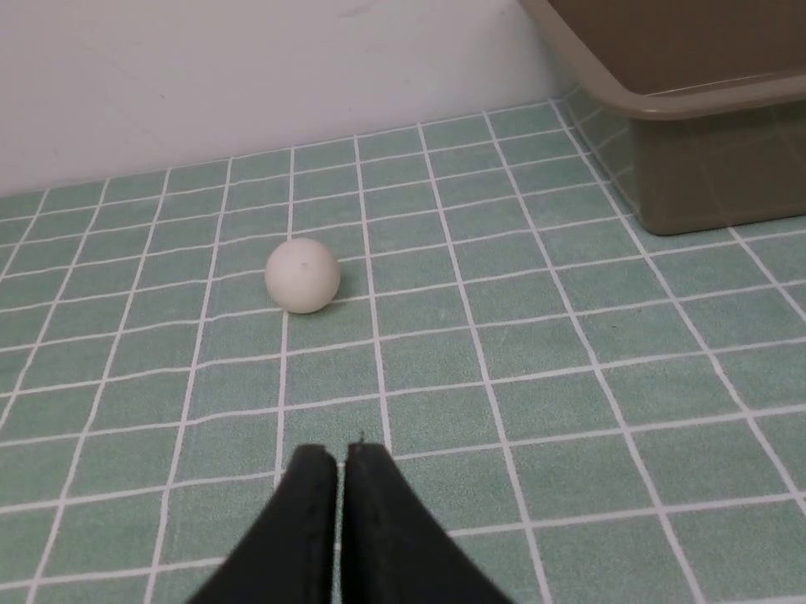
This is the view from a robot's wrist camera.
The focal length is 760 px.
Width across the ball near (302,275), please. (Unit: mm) 40 mm.
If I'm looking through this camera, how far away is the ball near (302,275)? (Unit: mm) 387 mm.
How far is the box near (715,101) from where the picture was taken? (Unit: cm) 34.0 cm.
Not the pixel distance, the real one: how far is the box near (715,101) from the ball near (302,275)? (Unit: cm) 20.6 cm.
